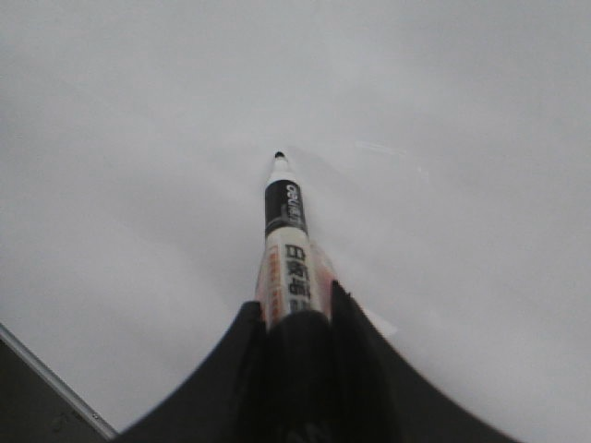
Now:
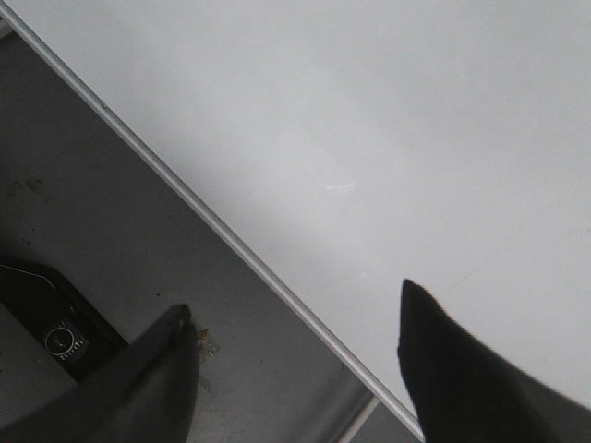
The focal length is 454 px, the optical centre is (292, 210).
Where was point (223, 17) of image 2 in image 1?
[207, 325]
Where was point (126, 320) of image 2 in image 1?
out of view
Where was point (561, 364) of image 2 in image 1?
out of view
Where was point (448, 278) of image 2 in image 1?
out of view
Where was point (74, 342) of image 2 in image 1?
out of view
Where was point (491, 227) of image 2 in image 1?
out of view
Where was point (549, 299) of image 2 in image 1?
out of view
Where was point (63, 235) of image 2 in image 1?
out of view
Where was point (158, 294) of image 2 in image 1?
out of view
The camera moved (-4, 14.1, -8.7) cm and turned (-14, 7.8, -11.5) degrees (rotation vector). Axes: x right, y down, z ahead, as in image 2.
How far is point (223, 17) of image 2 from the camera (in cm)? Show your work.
Match in image 1: (207, 325)
Lens distortion: small
Without the rotation = (207, 325) rotated by (14, -7.8, 11.5) degrees = (134, 189)
Parallax in y = 189 - 17 = 172 px
Pixels from centre = 189 - 210 = -21 px
Depth = (focal length * move down - pixels from centre * move ahead) / parallax = (454 * 14.1 - (-21) * (-8.7)) / 172 = (6401.4 - 182.7) / 172 = 6218.7 / 172 = 36.2 cm
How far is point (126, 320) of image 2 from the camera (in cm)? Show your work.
Match in image 1: out of view, so can't triangulate
Depth ~ 107.8 cm
